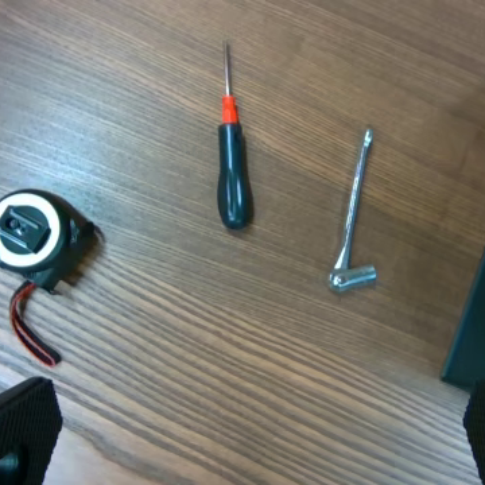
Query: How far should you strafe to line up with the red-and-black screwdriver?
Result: 0.022 meters to the left
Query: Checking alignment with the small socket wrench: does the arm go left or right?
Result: Right
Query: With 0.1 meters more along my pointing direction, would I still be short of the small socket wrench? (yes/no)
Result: Yes
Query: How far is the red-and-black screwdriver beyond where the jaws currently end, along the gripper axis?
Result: 0.221 meters
